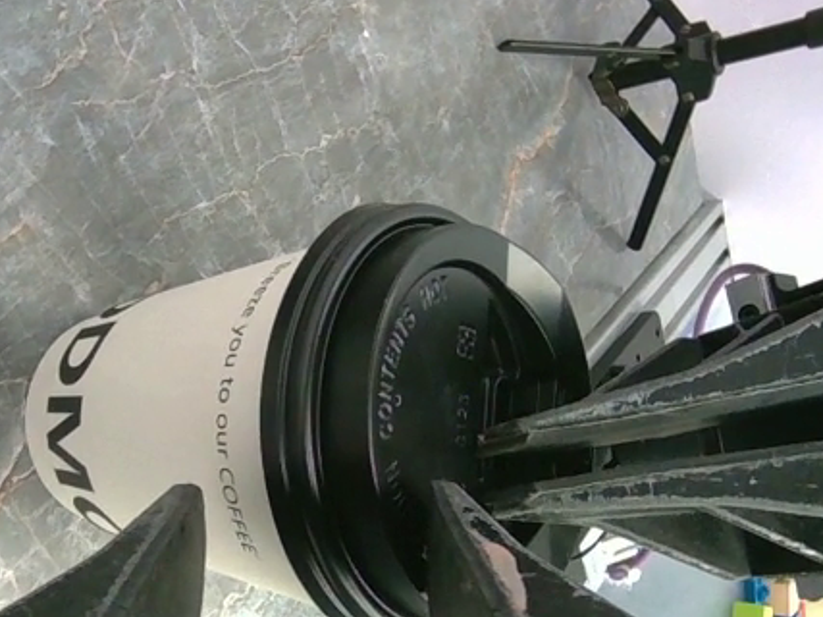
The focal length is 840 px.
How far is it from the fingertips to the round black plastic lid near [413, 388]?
28 mm
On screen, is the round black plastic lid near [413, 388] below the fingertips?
no
